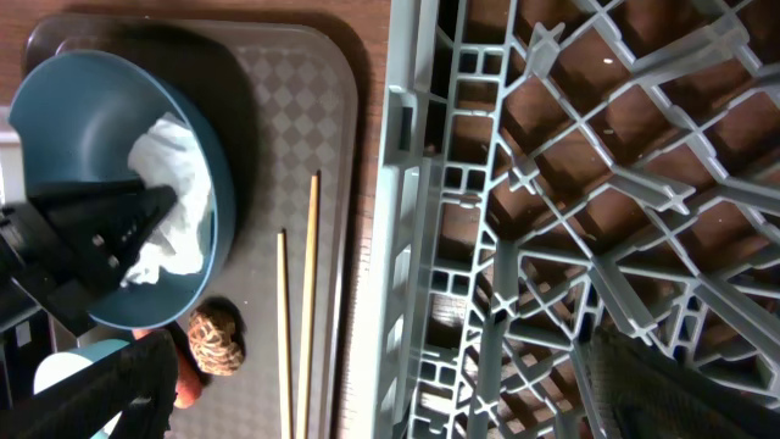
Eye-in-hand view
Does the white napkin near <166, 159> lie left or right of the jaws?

left

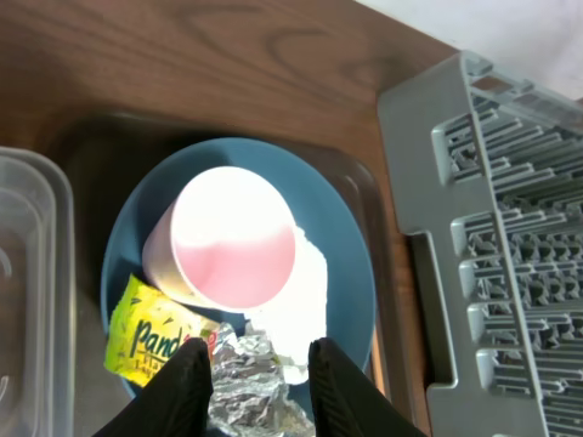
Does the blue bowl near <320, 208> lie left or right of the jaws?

right

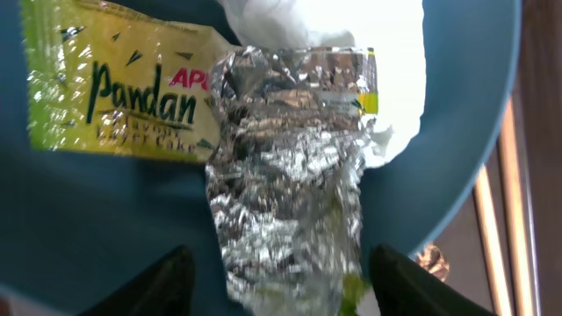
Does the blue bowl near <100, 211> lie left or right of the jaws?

left

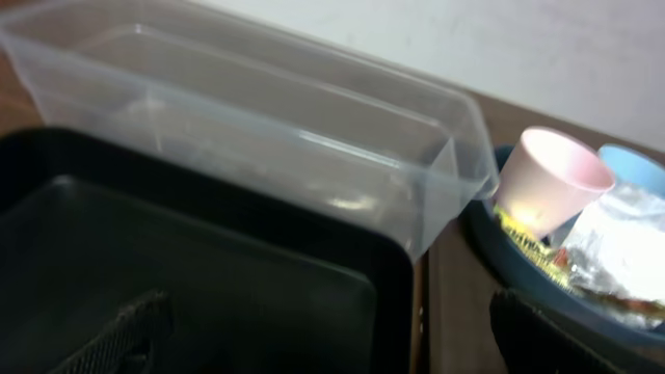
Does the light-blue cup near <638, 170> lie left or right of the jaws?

right

